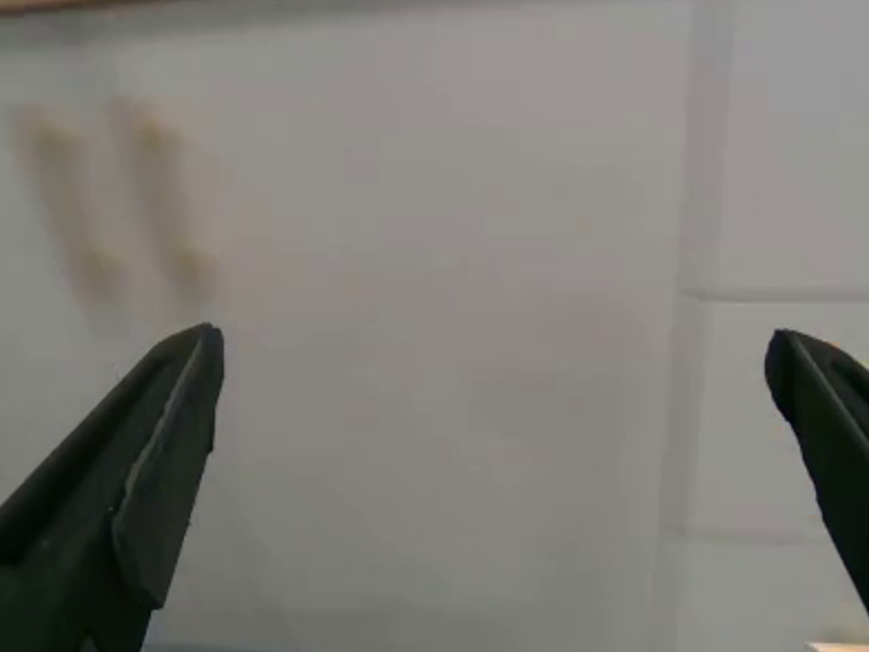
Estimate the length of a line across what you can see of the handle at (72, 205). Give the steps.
True size ≈ 12.9 cm
Edge pixels: (44, 110), (98, 288)
Size in pixels = √((98 - 44)² + (288 - 110)²) = 186 px
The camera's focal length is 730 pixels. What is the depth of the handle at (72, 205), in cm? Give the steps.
Distance = focal length · true size / size in pixels = 730 · 12.9 / 186 = 50.6 cm
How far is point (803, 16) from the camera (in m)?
0.366
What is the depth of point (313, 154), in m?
0.453
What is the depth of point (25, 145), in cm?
48.5
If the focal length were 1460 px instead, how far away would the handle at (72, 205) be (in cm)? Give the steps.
Distance = focal length · true size / size in pixels = 1460 · 12.9 / 186 = 101.3 cm
